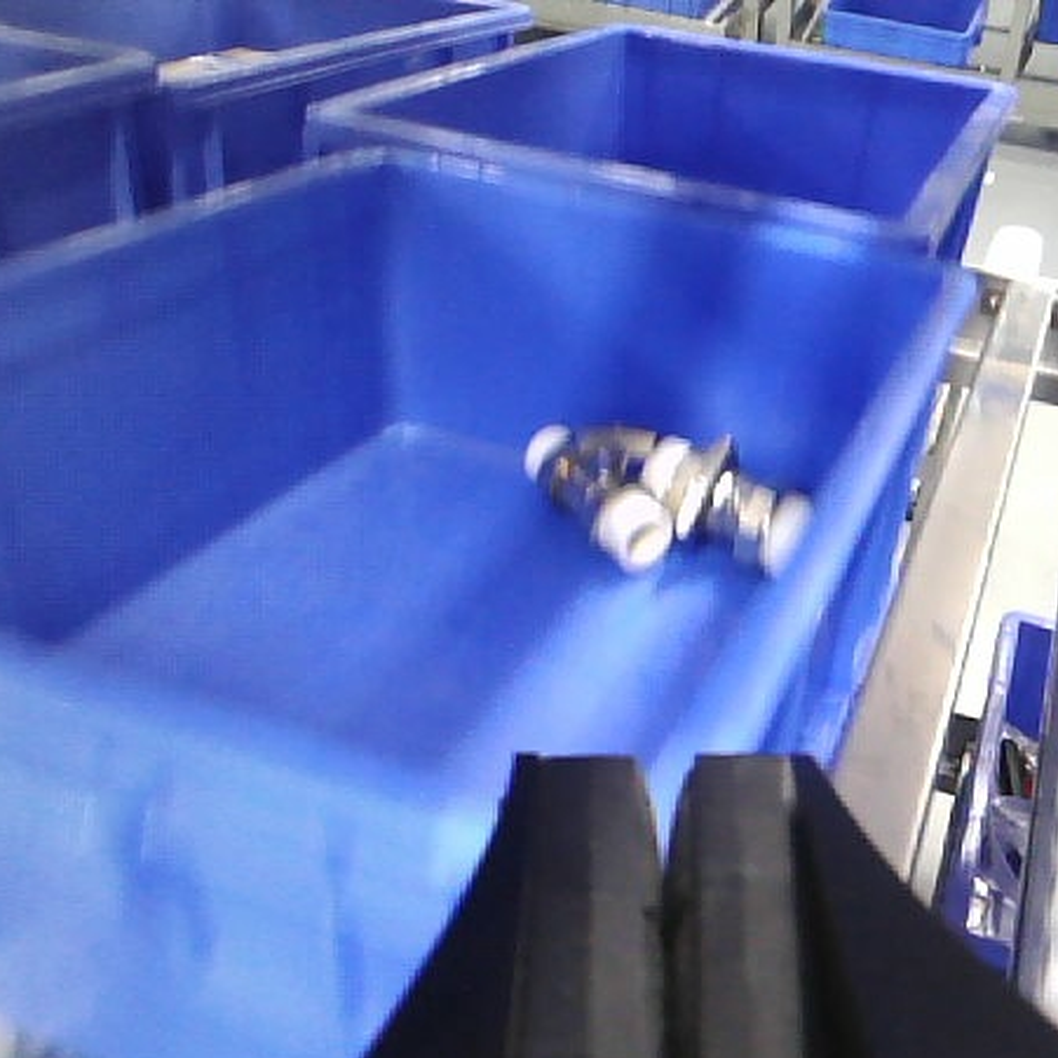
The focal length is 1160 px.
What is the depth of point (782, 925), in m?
0.095
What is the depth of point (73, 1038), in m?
0.324
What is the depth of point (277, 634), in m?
0.502
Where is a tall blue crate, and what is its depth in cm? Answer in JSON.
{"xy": [770, 130], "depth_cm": 95.8}
